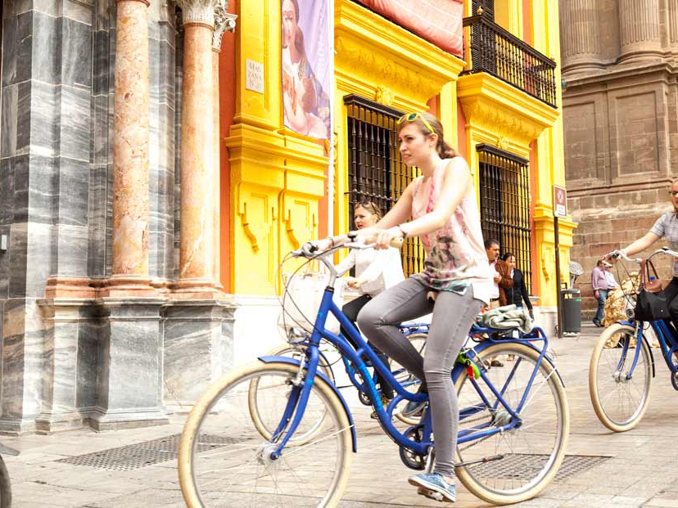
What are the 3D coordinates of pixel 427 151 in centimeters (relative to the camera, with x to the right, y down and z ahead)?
(41, -48, 396)

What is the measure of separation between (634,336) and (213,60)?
4865 millimetres

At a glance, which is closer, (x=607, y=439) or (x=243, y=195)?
(x=607, y=439)

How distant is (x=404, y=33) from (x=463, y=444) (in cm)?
938

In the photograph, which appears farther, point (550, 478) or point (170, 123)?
point (170, 123)

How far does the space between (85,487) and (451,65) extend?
33.7 ft

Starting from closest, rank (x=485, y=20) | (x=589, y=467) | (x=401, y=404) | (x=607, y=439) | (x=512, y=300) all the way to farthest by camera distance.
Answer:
(x=401, y=404) < (x=589, y=467) < (x=607, y=439) < (x=512, y=300) < (x=485, y=20)

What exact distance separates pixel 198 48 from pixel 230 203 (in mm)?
1845

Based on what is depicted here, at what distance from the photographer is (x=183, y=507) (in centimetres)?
418

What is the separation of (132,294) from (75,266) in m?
0.60

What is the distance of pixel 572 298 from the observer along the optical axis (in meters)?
17.3

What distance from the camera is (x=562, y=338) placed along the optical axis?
17.2 metres

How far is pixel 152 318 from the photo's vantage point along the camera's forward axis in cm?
728

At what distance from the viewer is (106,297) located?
7105 mm

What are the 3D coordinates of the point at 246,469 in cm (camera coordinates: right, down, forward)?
(-36, 83, 330)

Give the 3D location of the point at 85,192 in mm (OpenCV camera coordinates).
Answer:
(-2198, -533, 7506)

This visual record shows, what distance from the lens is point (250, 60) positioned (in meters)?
9.59

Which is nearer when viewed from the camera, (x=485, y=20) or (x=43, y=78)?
(x=43, y=78)

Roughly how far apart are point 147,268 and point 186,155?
1.21 metres

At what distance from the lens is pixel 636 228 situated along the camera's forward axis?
24622mm

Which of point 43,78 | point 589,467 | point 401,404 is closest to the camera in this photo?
point 401,404

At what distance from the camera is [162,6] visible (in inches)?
320

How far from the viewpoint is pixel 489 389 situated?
4.06 metres
